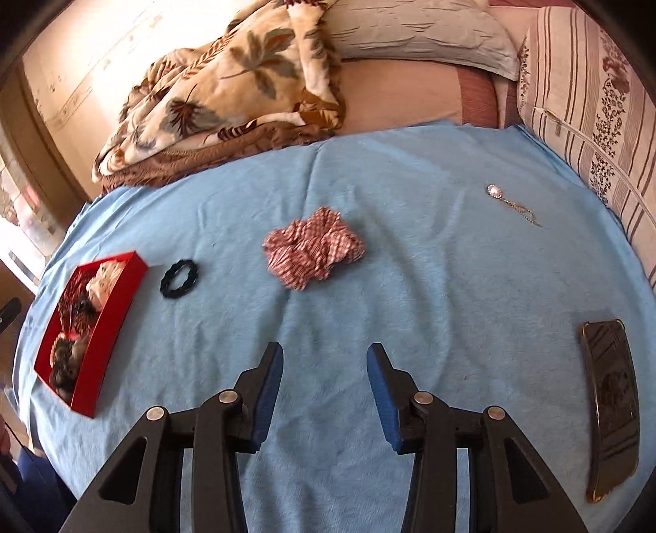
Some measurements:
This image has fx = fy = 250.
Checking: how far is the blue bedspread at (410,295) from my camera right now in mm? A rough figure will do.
195
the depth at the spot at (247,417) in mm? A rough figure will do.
69
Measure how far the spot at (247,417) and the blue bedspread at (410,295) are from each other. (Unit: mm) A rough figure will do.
160
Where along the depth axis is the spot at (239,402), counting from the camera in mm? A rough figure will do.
73
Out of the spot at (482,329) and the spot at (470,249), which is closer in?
spot at (482,329)
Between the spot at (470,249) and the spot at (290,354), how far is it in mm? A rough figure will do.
186
